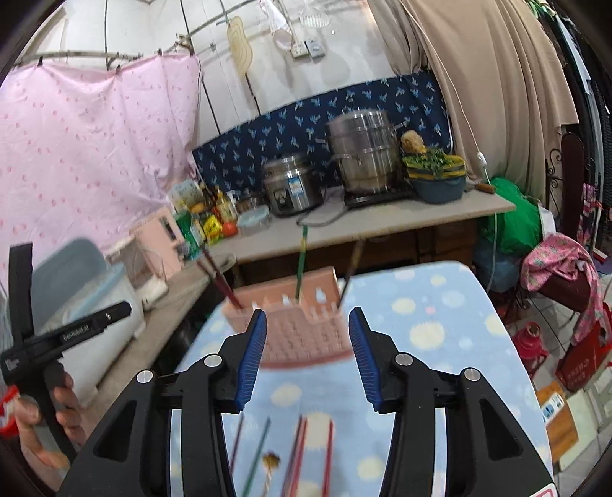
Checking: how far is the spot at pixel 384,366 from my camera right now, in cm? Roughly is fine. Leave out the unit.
8
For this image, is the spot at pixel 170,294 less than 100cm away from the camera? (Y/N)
Y
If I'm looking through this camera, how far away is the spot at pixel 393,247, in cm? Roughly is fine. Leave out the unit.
84
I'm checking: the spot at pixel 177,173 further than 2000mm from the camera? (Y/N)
N
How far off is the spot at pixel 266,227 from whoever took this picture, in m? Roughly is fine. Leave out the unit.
1.02
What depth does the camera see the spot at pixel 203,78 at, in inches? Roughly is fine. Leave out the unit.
42
